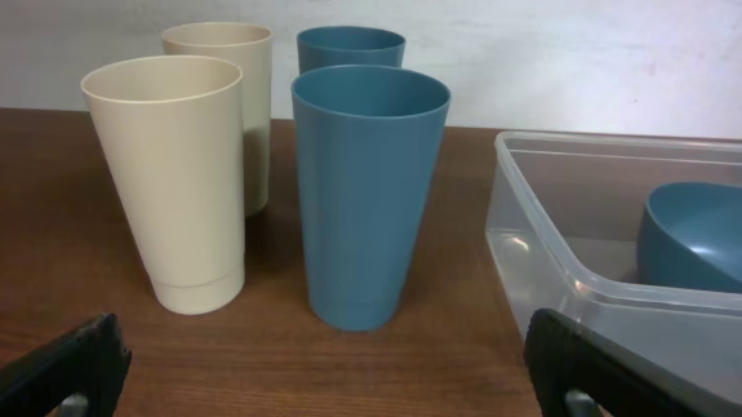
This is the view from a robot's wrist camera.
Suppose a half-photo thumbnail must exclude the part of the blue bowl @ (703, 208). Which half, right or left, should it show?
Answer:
left
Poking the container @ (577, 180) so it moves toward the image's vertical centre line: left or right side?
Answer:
right
